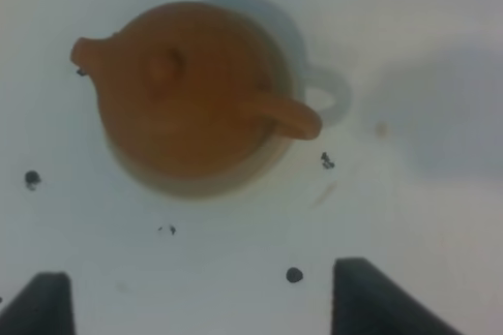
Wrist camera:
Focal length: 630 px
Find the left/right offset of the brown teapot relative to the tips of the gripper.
Close to 0.009 m to the right.
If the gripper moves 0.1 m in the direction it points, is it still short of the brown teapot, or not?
Yes
